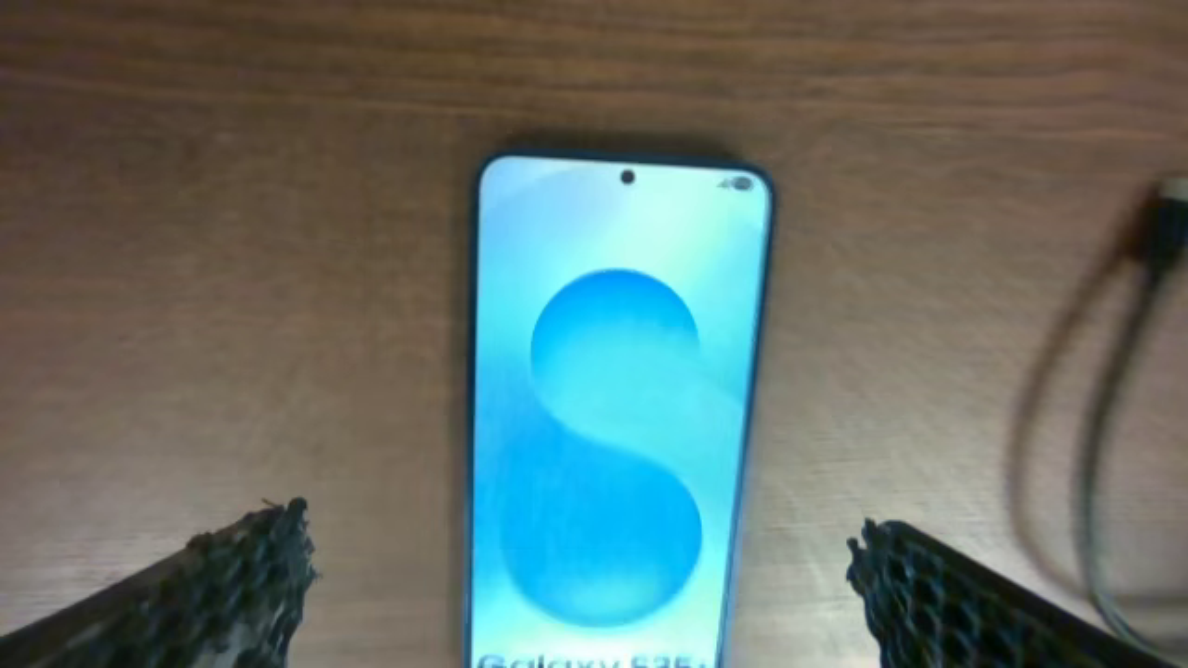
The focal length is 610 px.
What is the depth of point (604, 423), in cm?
16.0
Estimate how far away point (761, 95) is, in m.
0.154
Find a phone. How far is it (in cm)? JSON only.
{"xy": [620, 249], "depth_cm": 15.0}
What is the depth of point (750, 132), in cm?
15.6
